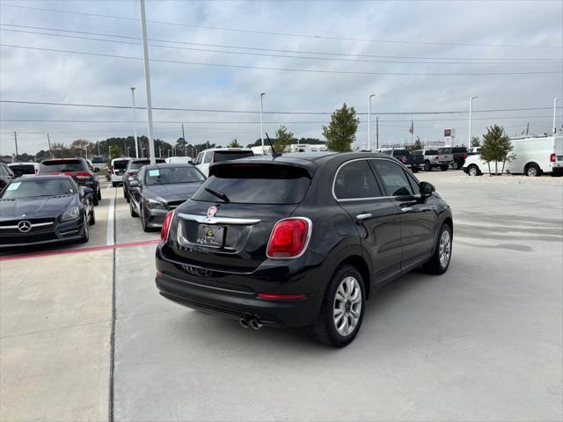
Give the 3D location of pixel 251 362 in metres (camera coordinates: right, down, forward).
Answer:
(-0.25, 1.23, 3.44)

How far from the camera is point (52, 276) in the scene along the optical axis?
5.98 metres

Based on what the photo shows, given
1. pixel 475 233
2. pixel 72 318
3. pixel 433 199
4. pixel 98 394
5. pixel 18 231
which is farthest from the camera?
pixel 475 233

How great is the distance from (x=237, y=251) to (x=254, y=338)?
0.99 m

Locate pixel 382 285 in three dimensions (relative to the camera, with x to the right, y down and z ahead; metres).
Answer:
(1.01, 0.75, 4.26)

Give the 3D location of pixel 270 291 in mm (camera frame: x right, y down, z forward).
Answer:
(-85, 619, 3256)

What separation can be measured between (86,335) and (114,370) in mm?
848

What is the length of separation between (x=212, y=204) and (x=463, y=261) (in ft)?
14.5

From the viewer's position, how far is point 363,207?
4.01m

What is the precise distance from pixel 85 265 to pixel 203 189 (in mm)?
3513

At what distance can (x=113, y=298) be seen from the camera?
5.03 meters

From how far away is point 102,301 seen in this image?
194 inches

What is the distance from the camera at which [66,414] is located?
9.18ft

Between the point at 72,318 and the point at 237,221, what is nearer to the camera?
the point at 237,221

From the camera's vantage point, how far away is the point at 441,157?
3631 cm

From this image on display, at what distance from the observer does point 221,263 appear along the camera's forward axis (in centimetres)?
346

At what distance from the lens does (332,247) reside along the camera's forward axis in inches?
135

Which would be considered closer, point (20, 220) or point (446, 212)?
point (446, 212)

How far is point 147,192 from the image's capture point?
948 centimetres

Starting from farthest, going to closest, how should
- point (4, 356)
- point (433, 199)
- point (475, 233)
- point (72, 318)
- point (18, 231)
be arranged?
point (475, 233), point (18, 231), point (433, 199), point (72, 318), point (4, 356)

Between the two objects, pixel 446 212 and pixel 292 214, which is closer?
pixel 292 214

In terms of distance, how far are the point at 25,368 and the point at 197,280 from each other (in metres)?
1.52

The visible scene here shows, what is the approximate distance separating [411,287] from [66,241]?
605 cm
